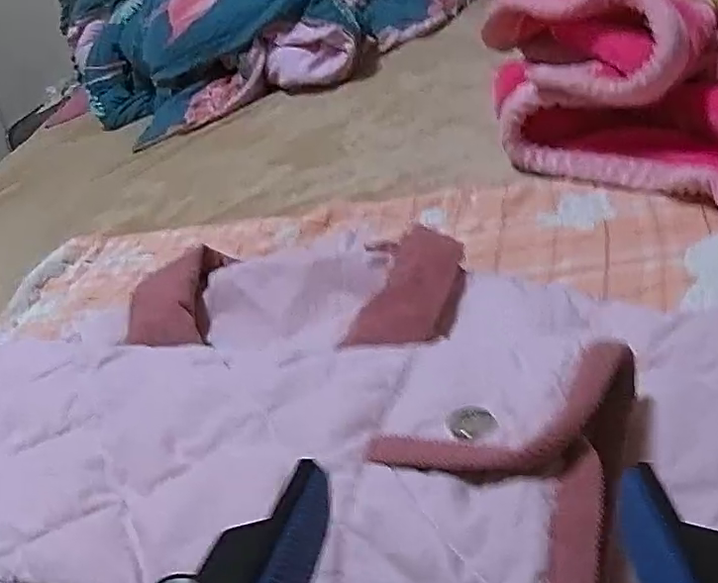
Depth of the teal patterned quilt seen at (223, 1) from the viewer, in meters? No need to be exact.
1.02
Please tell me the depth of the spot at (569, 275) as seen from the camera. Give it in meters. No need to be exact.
0.40
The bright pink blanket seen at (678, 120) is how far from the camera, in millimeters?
478
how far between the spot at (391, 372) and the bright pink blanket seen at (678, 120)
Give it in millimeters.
402
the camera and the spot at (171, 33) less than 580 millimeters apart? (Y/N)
N.
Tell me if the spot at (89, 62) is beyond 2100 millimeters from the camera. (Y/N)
N.
